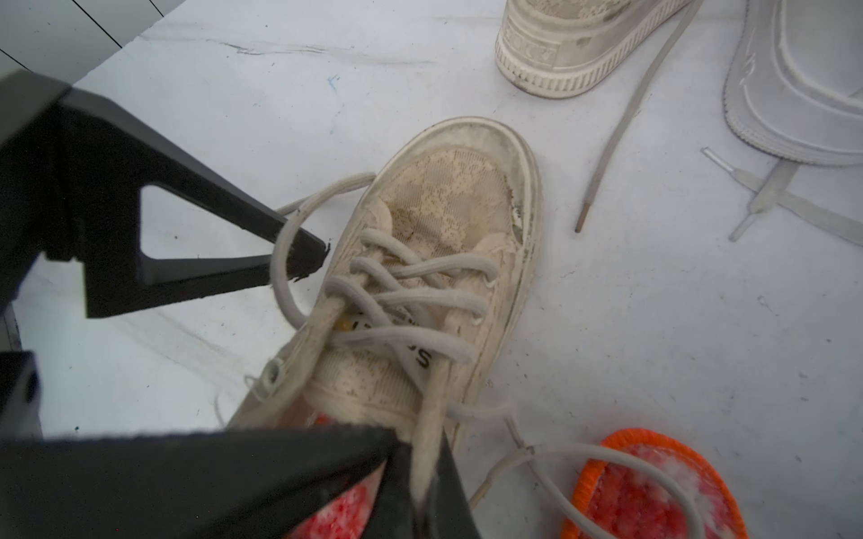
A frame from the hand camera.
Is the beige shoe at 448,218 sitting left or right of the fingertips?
That's right.

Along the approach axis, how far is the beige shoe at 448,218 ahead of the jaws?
That'd be 7.2 centimeters.

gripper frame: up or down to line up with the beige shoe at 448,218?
It's up.

